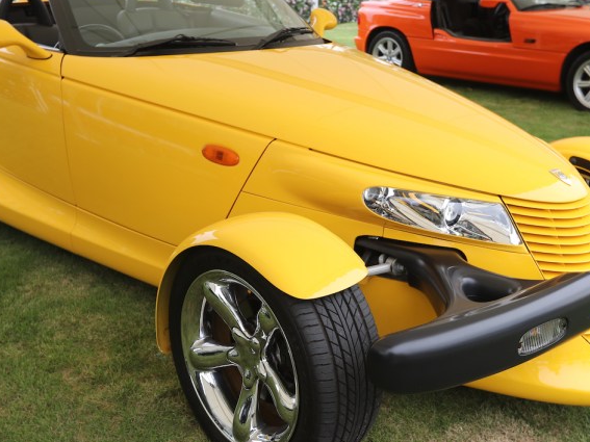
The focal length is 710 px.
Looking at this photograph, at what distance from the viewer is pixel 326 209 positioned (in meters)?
2.17

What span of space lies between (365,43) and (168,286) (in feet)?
25.2

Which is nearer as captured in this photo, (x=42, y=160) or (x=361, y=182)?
(x=361, y=182)

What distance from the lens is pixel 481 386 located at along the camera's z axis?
2.18m

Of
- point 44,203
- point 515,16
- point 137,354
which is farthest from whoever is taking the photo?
point 515,16

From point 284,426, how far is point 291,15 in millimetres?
2148

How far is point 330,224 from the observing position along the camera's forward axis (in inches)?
85.5

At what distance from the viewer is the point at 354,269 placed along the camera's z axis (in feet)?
6.05

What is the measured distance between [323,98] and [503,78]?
6.13m

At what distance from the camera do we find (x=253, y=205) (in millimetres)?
2288

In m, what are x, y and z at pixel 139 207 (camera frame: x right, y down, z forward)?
(-0.59, -0.05, 2.68)

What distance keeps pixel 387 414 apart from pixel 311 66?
135 cm

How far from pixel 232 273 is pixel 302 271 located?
0.78 ft

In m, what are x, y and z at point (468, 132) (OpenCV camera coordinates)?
(0.58, -0.29, 2.34)

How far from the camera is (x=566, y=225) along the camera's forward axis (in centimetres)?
217

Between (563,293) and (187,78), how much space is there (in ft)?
4.96

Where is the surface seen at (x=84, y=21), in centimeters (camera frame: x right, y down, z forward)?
(-91, -86, 302)

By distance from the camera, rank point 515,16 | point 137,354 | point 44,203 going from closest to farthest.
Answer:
point 137,354 → point 44,203 → point 515,16

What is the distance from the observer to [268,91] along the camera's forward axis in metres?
2.47

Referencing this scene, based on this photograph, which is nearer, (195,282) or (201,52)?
(195,282)

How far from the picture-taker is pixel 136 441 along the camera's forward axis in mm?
2202

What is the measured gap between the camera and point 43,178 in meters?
3.13

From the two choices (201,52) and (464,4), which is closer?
(201,52)
